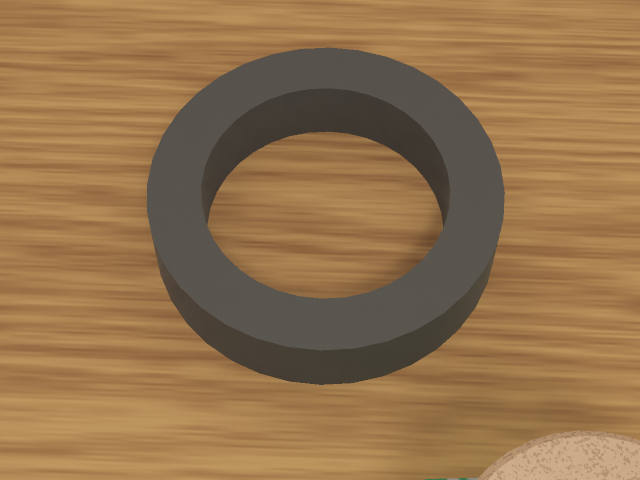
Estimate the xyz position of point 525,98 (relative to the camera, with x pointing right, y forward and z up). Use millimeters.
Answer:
(70, 435, 48)

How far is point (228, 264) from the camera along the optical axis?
37.5 cm

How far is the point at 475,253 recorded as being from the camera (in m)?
0.377

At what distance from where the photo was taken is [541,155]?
1.388 ft

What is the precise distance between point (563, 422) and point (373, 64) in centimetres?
12.9

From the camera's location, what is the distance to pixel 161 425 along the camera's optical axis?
0.375 meters

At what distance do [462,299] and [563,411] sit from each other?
0.150 ft

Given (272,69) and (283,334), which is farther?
(272,69)

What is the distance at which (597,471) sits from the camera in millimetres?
265

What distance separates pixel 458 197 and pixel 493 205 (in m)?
0.011

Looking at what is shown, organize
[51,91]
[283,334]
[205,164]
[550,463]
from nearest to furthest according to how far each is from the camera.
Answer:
[550,463] → [283,334] → [205,164] → [51,91]

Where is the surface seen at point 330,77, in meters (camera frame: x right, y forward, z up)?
(0.003, 0.410, 0.052)

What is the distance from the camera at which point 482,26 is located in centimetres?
45.1

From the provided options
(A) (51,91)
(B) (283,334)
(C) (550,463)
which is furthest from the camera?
(A) (51,91)

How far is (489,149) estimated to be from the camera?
39.5cm

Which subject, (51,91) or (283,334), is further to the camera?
(51,91)

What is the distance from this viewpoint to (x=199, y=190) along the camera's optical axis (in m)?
0.388

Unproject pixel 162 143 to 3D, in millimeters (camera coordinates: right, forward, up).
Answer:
(-49, 396, 30)

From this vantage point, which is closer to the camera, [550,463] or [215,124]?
[550,463]

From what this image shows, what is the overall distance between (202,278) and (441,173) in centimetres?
8.4

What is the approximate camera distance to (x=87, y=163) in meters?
0.422

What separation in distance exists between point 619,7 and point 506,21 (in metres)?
0.041

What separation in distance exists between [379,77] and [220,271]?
0.086 metres
